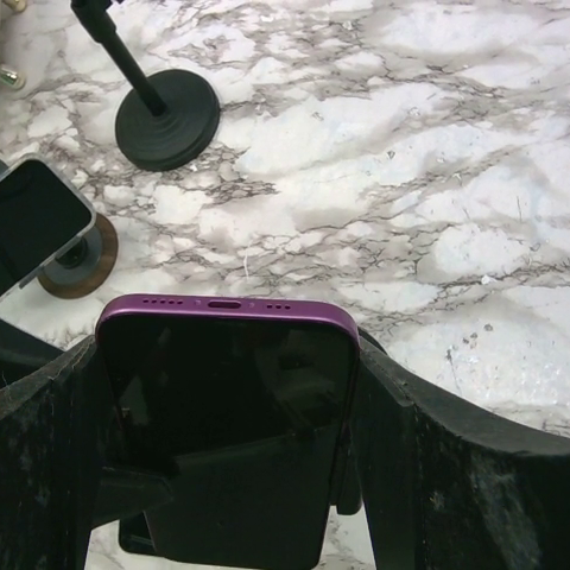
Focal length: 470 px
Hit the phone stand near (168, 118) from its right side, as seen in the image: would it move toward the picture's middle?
No.
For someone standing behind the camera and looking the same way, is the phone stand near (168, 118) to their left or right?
Left.
